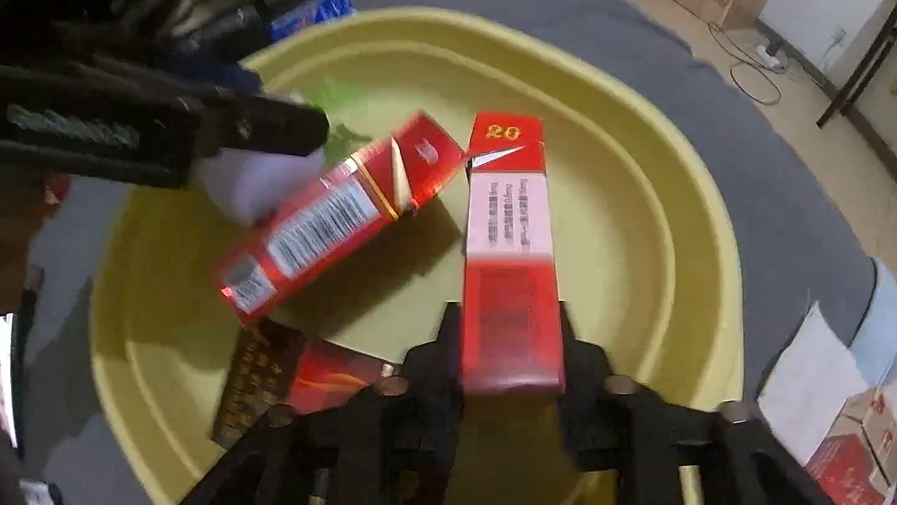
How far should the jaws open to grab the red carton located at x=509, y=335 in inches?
Something like 1 inch.

